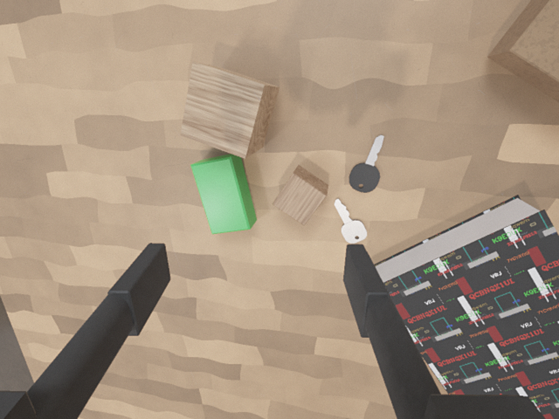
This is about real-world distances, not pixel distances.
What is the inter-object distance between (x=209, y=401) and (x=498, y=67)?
1.512 feet

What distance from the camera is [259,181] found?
0.272 meters

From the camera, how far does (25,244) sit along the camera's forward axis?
358 millimetres

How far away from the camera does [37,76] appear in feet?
0.919

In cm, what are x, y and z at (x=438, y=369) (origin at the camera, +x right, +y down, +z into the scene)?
(13.8, 14.0, 26.3)

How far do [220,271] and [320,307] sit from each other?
110 mm

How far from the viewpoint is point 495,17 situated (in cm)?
20.0

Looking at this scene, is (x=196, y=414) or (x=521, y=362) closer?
(x=521, y=362)

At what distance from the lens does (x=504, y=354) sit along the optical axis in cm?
24.6

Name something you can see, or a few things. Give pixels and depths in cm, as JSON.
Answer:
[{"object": "block", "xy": [301, 195], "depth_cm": 23.6}, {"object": "key", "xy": [367, 170], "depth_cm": 24.7}, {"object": "book", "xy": [486, 303], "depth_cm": 23.4}]

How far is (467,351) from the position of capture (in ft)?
0.824

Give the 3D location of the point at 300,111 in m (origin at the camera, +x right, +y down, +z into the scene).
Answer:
(0.017, -0.080, 0.245)

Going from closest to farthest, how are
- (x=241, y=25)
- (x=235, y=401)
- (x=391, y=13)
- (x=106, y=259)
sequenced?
(x=391, y=13)
(x=241, y=25)
(x=106, y=259)
(x=235, y=401)

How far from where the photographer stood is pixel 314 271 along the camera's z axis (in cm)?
29.3

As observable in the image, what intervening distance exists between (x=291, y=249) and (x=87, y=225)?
225mm

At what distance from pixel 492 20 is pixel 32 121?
0.400m

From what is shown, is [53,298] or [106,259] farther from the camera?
[53,298]

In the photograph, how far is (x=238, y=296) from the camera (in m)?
0.322
